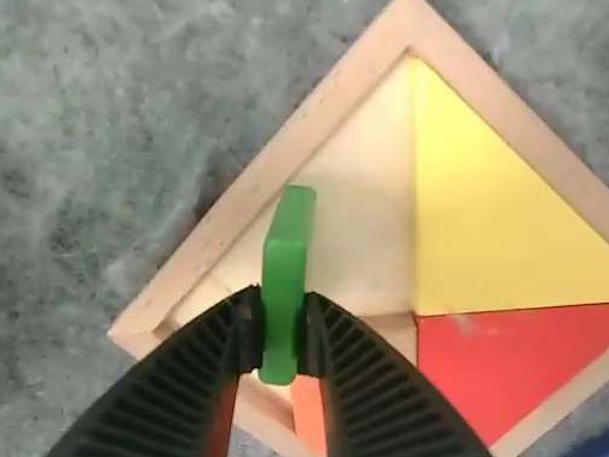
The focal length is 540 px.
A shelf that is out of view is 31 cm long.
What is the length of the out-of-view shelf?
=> The shelf is 31 cm long.
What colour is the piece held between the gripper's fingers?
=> The piece held by the gripper is green.
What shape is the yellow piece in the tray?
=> The yellow piece is a triangle.
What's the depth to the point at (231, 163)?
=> about 14.5 centimeters
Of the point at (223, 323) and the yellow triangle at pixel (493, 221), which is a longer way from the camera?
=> the yellow triangle at pixel (493, 221)
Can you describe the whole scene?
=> A gripper with black ribbed fingers holds a green block above a wooden-framed tray. Yellow, red and orange pieces lie in the tray, and part of its pale floor is bare. The tray rests on a mottled grey-green surface.
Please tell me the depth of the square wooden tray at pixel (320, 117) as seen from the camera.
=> about 13.5 centimeters
